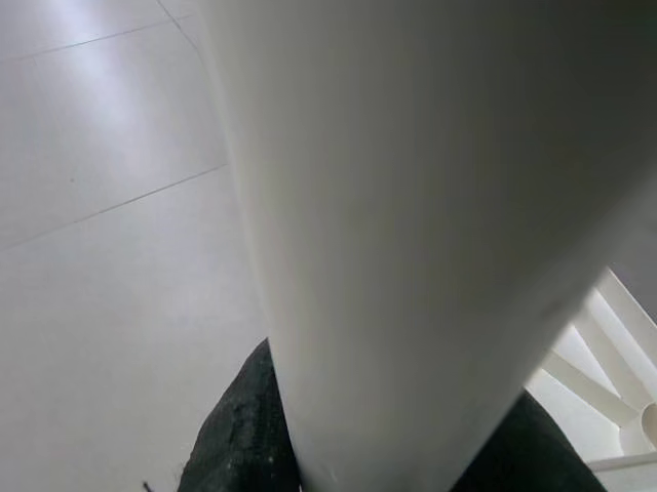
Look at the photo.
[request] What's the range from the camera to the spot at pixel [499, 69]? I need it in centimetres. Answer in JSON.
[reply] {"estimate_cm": 6.7}
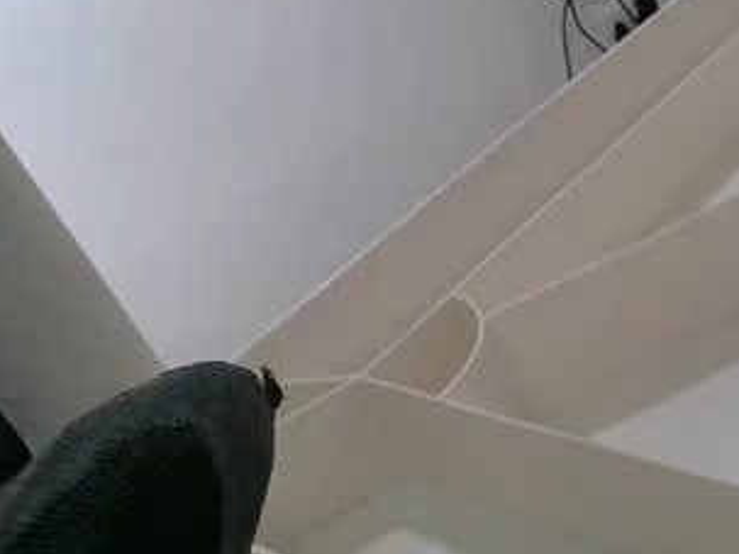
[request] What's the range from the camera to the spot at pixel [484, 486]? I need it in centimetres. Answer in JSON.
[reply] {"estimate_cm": 19.9}
